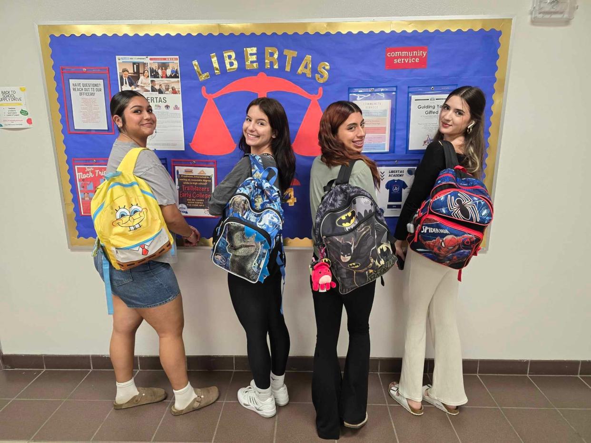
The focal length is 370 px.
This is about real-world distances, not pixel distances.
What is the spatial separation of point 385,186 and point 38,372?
7.69ft

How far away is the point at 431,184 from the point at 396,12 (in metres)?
0.87

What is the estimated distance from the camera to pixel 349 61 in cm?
184

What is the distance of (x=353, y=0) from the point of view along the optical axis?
5.88 feet

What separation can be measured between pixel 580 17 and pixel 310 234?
5.55 feet

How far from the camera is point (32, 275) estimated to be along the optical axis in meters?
2.18

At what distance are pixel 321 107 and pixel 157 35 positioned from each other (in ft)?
2.91

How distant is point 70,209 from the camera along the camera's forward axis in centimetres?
206

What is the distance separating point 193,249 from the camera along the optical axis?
209 centimetres

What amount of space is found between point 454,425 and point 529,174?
1.35m

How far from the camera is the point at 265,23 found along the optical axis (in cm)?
181

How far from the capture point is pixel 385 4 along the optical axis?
180cm

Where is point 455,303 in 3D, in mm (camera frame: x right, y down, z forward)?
(807, 413, 1867)

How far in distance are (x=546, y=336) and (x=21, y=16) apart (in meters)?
3.33

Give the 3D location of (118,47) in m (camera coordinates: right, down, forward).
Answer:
(-0.88, -0.87, 1.85)

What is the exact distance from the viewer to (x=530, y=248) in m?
2.06

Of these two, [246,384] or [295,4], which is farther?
[246,384]

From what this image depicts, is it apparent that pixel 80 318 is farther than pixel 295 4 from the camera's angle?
Yes

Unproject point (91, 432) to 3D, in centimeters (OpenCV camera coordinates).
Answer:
(-99, 103, 180)

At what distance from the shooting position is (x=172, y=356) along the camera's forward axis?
183 cm

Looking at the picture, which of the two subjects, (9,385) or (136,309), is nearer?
(136,309)
